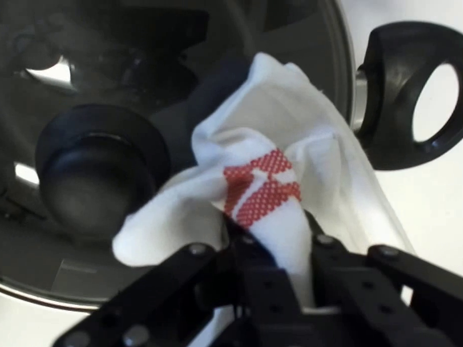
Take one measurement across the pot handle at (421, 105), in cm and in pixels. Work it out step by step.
Physical span ≈ 10.2 cm
Edges: (419, 164), (426, 22)
Span in the image = √((426 − 419)² + (164 − 22)²) = 142 px
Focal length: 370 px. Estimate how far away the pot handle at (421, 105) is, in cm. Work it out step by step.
Depth = focal length × physical span ÷ span in the image = 370 × 10.2 ÷ 142 = 26.6 cm
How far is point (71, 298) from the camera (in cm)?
26.0
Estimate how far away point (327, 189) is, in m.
0.154
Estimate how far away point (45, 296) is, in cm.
25.7
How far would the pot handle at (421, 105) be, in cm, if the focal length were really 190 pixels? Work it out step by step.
Depth = focal length × physical span ÷ span in the image = 190 × 10.2 ÷ 142 = 13.6 cm
